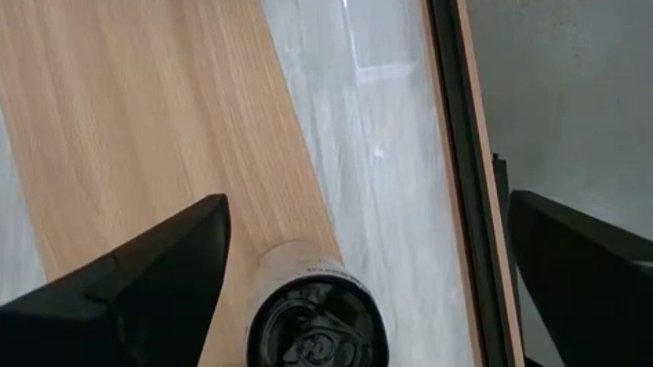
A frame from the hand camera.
Q1. sideways move needed to align with the dark-topped can at (316, 337), in meters?
A1. left: 0.013 m

Q2. Suppose you drive the end effector forward by 0.02 m. Would you still come up short of the dark-topped can at (316, 337)?
[1] No
[2] Yes
A2. [2]

